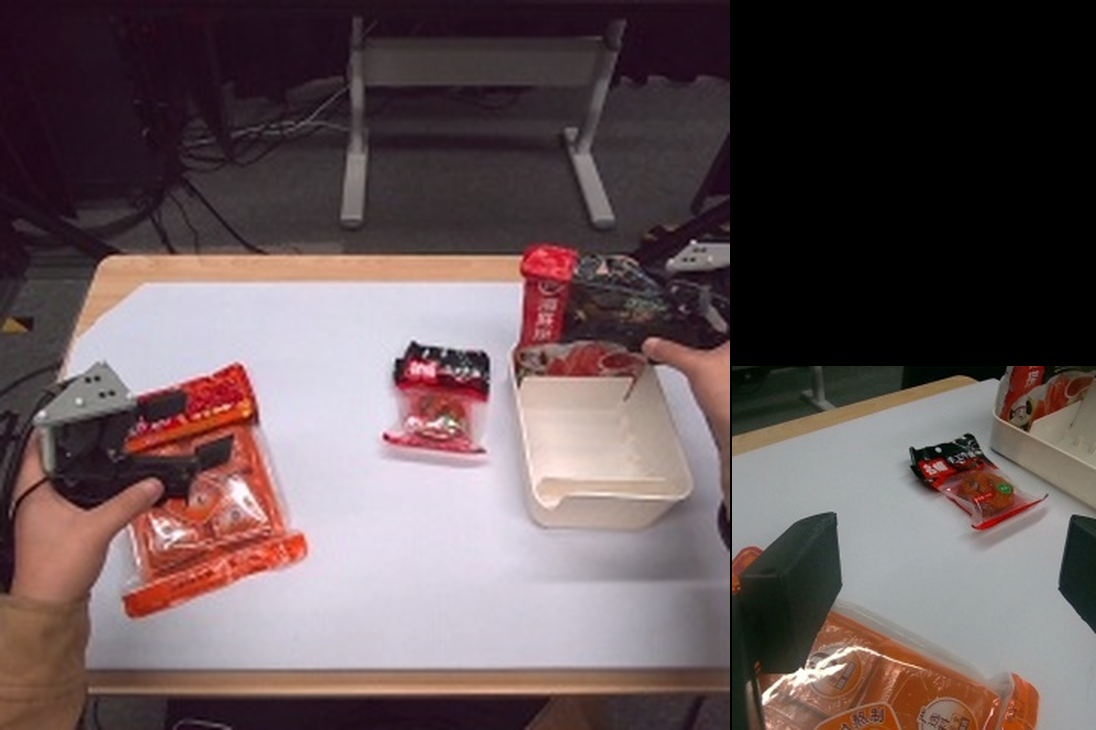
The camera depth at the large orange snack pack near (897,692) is 210 mm.
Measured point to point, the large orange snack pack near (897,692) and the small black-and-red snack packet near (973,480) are 245 mm apart.
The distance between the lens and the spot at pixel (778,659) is 77 mm.
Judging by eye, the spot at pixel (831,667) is 216 mm from the camera.
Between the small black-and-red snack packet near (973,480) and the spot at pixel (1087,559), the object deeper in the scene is the small black-and-red snack packet near (973,480).
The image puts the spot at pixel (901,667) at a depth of 224 mm.
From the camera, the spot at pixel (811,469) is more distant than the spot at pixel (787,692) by 186 mm.
